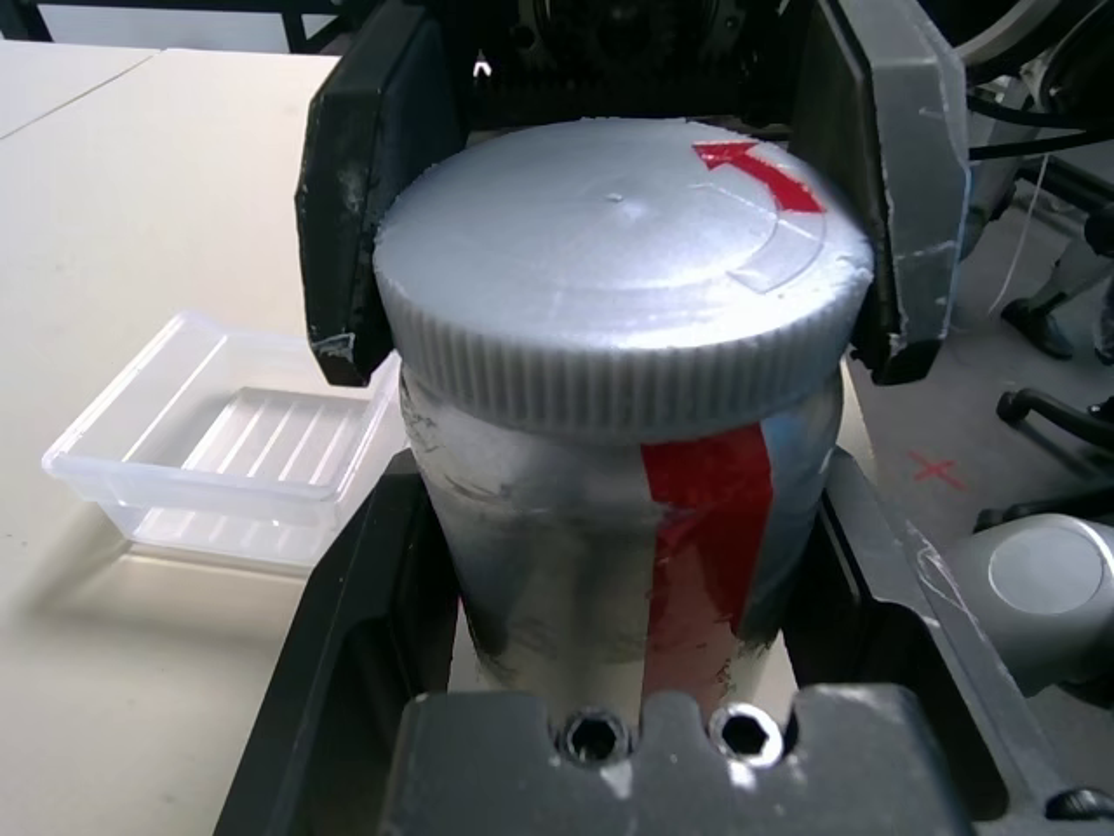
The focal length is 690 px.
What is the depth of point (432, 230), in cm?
7.9
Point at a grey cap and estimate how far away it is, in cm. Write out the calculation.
Position in the image: (632, 279)
Opposite edges: (378, 279), (869, 279)
Apparent size = 869 − 378 = 491 px
True size ≈ 5.2 cm
Distance = focal length × true size / apparent size = 690 × 5.2 / 491 = 7.3 cm
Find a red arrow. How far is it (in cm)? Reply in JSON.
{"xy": [791, 195], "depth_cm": 8.1}
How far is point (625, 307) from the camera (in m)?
0.066
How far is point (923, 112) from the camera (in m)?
0.079
